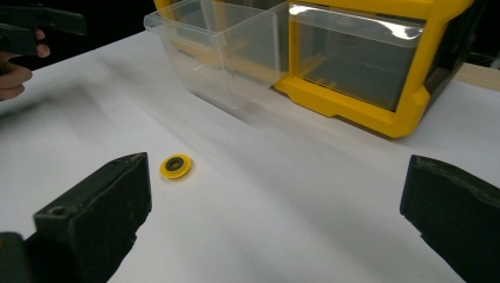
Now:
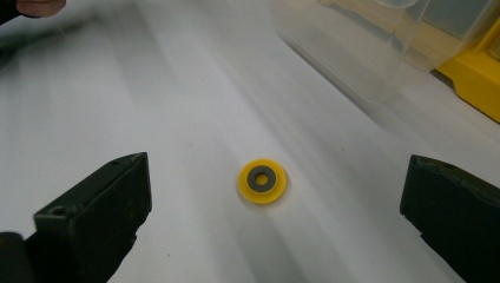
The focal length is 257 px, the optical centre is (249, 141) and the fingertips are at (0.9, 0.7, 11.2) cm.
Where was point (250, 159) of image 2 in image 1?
[168, 155]
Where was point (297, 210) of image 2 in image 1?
[200, 177]
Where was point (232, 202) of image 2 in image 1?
[155, 180]
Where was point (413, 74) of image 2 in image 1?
[255, 89]
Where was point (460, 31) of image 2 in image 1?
[272, 64]
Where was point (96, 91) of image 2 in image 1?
[50, 143]
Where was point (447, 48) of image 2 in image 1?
[273, 75]
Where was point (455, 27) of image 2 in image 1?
[268, 63]
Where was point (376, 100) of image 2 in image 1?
[236, 106]
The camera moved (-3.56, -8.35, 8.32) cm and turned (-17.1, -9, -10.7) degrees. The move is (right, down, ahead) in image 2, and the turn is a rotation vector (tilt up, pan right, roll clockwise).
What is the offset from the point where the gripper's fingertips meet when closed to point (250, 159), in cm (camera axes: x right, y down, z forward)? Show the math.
Match in image 1: (168, 155)
Lens distortion: small
With the camera's turn undone = (168, 155) rotated by (17.1, 9, 10.7) degrees = (215, 66)
Disparity in y = 66 - 159 = -93 px
Pixels from centre = 66 - 141 = -75 px
Depth = (focal length × move down - pixels from centre × move ahead) / disparity = (257 × (-8.35) - (-75) × 8.32) / (-93) = (-2145.95 - (-624)) / (-93) = -1521.95 / (-93) = 16.4 cm
Right of the camera = (x - centre x) × depth / focal length = (250 - 249) × 16.4 / 257 = 0.1 cm
Down from the camera = (y - centre y) × depth / focal length = (159 - 141) × 16.4 / 257 = 1.1 cm
From the fingertips = (right, down, depth) - fingertips = (0.1, 1.1, 16.4) - (0.9, 0.7, 11.2) = (-0.8, 0.4, 5.2) cm
If I closed now, would that point be between the fingertips? no
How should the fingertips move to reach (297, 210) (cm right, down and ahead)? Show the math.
Match in image 1: (200, 177)
Lens distortion: small
With the camera's turn undone = (200, 177) rotated by (17.1, 9, 10.7) degrees = (242, 94)
Disparity in y = 94 - 210 = -116 px
Pixels from centre = 94 - 141 = -47 px
Depth = (focal length × move down - pixels from centre × move ahead) / disparity = (257 × (-8.35) - (-47) × 8.32) / (-116) = (-2145.95 - (-391.04)) / (-116) = -1754.91 / (-116) = 15.1 cm
Right of the camera = (x - centre x) × depth / focal length = (297 - 249) × 15.1 / 257 = 2.8 cm
Down from the camera = (y - centre y) × depth / focal length = (210 - 141) × 15.1 / 257 = 4.1 cm
From the fingertips = (right, down, depth) - fingertips = (2.8, 4.1, 15.1) - (0.9, 0.7, 11.2) = (1.9, 3.4, 3.9) cm
If I closed now, would that point be between the fingertips? no
